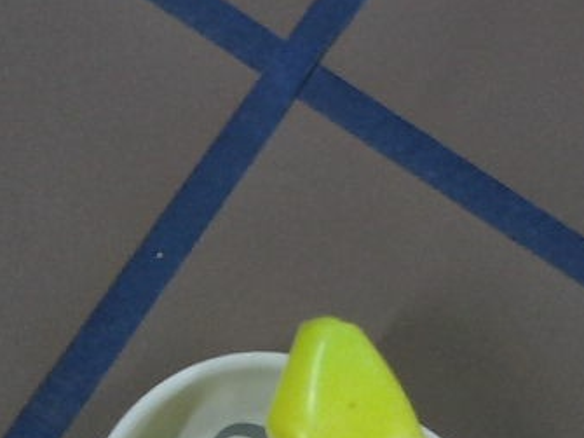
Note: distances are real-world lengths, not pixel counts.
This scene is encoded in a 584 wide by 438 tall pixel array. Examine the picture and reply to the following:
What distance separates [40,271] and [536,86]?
119 millimetres

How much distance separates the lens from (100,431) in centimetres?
16.9

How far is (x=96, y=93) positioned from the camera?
0.603ft

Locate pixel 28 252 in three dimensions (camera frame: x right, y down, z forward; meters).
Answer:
(-0.057, 0.007, 0.176)

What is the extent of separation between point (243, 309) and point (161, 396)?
0.028m

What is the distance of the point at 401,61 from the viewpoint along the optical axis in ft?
0.621

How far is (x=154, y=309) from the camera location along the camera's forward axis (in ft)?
0.573

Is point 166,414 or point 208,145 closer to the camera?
point 166,414

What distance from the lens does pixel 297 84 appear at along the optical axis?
0.187 meters

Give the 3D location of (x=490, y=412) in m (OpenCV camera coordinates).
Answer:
(0.043, 0.042, 0.174)

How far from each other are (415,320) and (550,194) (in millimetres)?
43

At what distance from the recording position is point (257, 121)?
18.5 cm

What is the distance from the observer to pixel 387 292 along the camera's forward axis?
0.178 metres

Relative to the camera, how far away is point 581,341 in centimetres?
17.8

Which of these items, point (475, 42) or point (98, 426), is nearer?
point (98, 426)

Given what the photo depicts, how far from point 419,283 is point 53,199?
0.270 ft

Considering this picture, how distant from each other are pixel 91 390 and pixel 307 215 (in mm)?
60

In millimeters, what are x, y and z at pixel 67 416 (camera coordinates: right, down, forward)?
(-47, 41, 169)

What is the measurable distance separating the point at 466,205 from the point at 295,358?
0.209 feet

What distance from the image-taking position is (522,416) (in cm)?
17.4

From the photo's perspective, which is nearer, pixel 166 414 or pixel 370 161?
pixel 166 414
